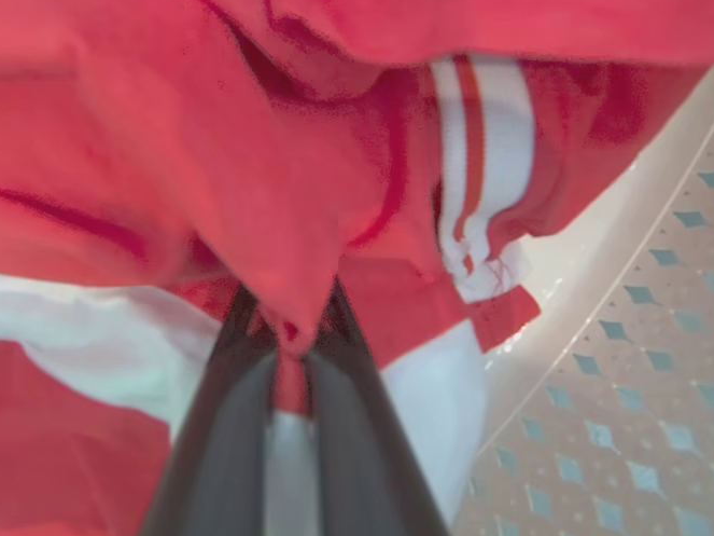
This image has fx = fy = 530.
**What's the z-distance of the spot at 677,425 from the camera?
1) 60 mm
2) 126 mm**
2

**which is deeper the spot at 710,463 or the spot at 491,469
1) the spot at 491,469
2) the spot at 710,463**
1

**Need depth of the spot at 611,343 from the camera.
1) 217 mm
2) 148 mm
3) 101 mm
4) 68 mm**
2

